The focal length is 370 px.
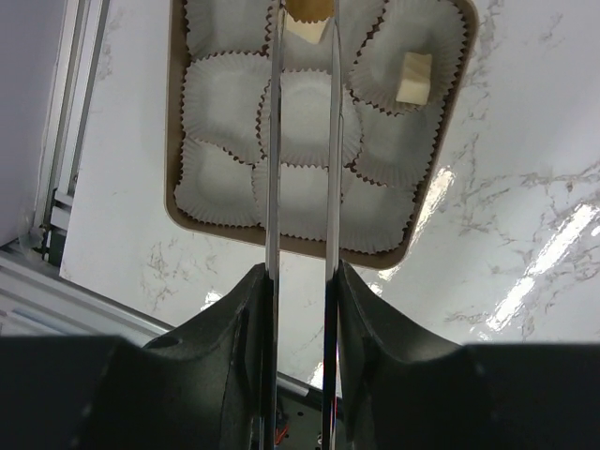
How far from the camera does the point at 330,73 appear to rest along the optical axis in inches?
10.14

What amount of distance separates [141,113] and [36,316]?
27.0 centimetres

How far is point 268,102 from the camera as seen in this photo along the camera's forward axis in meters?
0.270

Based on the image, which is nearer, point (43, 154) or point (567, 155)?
point (567, 155)

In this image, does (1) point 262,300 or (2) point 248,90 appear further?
(2) point 248,90

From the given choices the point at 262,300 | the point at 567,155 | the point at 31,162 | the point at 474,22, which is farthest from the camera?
the point at 31,162

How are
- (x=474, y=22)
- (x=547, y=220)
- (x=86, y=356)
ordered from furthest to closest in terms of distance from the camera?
(x=547, y=220) > (x=474, y=22) > (x=86, y=356)

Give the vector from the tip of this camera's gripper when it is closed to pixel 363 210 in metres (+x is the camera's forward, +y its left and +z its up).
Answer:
(0.140, -0.047, 0.031)

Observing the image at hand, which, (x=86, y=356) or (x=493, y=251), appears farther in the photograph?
(x=493, y=251)

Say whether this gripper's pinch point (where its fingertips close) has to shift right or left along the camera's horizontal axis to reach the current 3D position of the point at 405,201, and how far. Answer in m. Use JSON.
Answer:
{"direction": "right", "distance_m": 0.076}

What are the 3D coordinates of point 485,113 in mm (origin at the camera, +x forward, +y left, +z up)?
(278, -137, 86)

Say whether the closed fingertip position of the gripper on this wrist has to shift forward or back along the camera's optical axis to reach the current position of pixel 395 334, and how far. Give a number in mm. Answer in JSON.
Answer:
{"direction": "back", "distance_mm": 70}

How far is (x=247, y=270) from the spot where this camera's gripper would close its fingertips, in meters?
0.212

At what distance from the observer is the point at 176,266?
359 millimetres

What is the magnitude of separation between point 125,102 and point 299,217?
0.174m

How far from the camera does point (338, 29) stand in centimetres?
25.0

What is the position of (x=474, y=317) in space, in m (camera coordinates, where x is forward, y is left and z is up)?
(0.345, -0.160, -0.086)

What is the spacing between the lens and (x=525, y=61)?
0.262m

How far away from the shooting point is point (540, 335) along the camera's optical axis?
0.345 meters

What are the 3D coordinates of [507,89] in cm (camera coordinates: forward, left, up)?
(27.0, -15.0, 10.2)

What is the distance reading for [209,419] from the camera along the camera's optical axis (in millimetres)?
61

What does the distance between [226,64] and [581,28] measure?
24.7cm

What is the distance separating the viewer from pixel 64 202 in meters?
0.365

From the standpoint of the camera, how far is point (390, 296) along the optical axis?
34.7 cm

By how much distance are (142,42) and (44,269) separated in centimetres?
26.3

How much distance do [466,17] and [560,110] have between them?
0.114 metres

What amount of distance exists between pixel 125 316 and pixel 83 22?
0.931ft
